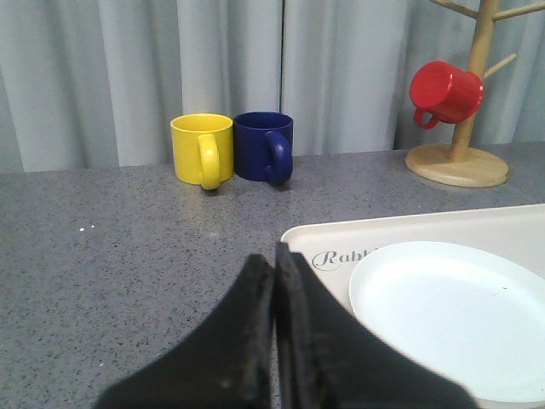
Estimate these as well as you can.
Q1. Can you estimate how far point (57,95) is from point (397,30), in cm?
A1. Around 50.9 centimetres

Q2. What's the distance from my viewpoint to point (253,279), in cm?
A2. Around 10.3 centimetres

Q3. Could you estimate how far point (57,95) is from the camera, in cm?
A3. Around 60.8 centimetres

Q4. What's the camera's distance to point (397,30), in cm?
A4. Around 63.3 centimetres

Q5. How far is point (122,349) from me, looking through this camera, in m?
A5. Around 0.330 metres

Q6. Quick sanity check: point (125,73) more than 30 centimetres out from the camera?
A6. Yes

